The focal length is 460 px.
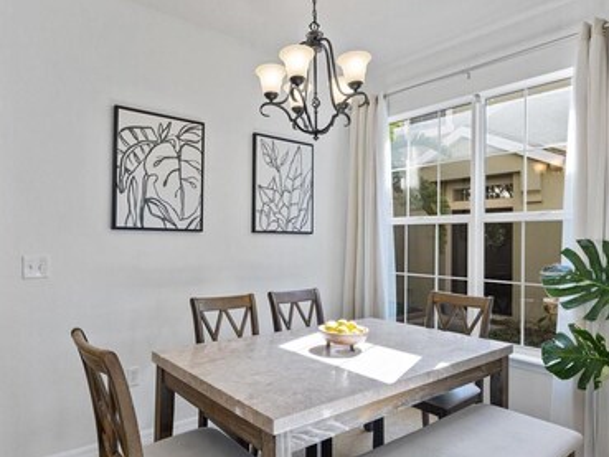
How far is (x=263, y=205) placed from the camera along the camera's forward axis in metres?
3.37

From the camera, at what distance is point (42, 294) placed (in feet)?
7.84

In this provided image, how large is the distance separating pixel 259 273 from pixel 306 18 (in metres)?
1.76

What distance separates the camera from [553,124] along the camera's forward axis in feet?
9.78

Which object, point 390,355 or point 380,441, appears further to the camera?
point 380,441

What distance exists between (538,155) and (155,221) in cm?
248

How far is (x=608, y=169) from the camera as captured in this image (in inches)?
99.8

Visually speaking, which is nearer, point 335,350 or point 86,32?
point 335,350

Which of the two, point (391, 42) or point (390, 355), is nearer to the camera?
point (390, 355)

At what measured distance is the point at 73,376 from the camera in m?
2.49

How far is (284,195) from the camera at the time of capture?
3508mm

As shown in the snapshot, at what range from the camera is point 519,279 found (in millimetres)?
3113

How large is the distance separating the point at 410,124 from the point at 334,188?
80 cm

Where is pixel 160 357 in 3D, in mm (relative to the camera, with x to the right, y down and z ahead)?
(-608, 541, 1880)

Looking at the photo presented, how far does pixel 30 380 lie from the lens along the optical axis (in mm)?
2342

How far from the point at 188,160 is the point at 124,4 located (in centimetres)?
100

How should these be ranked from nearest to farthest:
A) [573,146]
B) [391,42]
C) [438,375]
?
[438,375] → [573,146] → [391,42]

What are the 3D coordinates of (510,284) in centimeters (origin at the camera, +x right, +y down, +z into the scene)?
(137, 38, 316)

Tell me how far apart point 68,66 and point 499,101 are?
2750 millimetres

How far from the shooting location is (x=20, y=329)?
2309mm

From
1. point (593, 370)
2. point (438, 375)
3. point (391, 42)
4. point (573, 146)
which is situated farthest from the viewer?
point (391, 42)

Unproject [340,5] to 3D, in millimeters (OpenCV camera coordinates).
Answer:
(212, -1361, 2822)

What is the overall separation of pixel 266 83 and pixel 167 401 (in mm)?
1491
